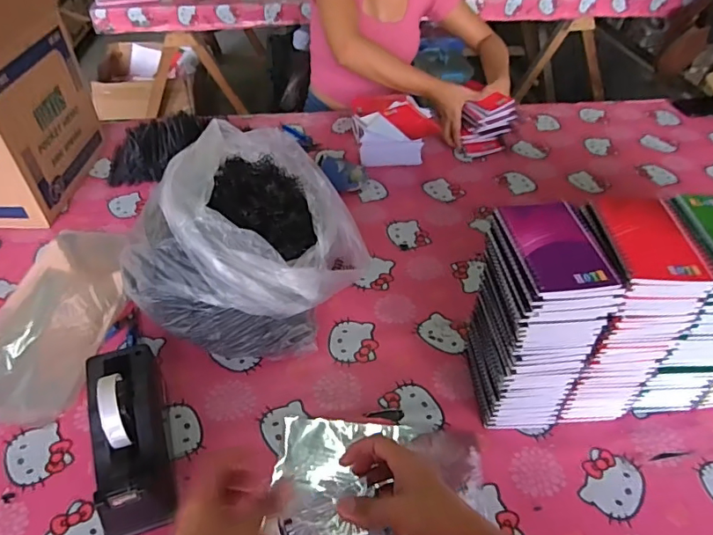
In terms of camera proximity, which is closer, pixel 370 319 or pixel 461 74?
pixel 370 319

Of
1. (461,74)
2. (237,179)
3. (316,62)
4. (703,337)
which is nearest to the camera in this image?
(703,337)

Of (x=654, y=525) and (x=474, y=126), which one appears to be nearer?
(x=654, y=525)

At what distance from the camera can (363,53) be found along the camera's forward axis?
1121mm

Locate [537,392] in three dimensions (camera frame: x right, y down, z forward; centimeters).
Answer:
(22.6, 15.5, 62.8)

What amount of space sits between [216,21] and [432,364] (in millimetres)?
1862

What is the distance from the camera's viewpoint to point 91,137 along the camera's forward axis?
111.3cm

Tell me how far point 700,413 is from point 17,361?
983 millimetres

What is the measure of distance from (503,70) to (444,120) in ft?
0.712

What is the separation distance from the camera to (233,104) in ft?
7.570

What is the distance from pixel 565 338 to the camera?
54.7 cm

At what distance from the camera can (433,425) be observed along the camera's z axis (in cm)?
68.0

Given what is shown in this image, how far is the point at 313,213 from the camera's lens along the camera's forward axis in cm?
81.4

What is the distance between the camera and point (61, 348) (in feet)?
2.431

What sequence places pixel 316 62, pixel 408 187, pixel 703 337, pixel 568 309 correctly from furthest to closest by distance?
1. pixel 316 62
2. pixel 408 187
3. pixel 703 337
4. pixel 568 309

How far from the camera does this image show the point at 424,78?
1.121m

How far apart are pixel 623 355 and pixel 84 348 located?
28.93 inches

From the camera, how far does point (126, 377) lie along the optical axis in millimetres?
621

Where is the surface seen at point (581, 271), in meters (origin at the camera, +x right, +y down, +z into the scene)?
(0.220, 0.004, 0.493)

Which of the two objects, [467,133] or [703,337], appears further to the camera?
[467,133]

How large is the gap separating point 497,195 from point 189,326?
68.6 centimetres

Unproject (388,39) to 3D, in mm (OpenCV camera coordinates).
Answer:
(84, -595, 1312)

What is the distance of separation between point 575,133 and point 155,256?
42.08 inches
